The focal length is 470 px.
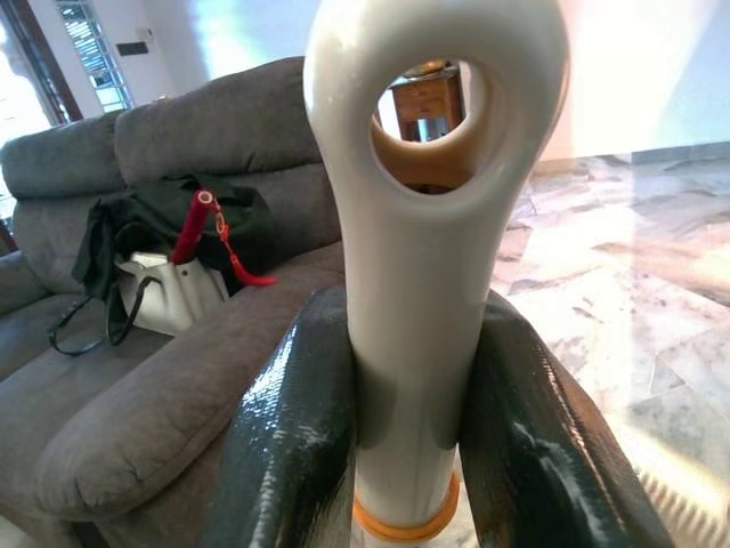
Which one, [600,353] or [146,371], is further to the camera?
[600,353]

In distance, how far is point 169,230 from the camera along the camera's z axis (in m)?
0.892

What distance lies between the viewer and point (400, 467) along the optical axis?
0.274ft

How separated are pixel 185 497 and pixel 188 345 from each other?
24.6 centimetres

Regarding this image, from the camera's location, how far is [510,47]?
0.071 metres

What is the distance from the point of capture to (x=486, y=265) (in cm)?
6.3

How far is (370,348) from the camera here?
6.7 centimetres

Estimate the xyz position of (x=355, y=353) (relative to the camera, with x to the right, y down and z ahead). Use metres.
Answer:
(-0.002, 0.012, 0.070)

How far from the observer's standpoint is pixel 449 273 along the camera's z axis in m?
0.060

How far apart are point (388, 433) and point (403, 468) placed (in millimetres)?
11

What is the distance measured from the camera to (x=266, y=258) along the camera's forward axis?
0.912m

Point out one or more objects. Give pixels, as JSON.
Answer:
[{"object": "brush handle", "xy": [423, 172]}]

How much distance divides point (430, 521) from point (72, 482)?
61.0 centimetres

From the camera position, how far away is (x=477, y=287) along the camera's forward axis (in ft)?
0.208

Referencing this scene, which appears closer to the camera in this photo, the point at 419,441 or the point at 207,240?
the point at 419,441

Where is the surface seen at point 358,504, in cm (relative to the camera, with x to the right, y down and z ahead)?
(-0.2, 4.7, 9.3)

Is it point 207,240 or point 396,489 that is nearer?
point 396,489

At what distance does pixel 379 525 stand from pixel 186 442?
22.45 inches
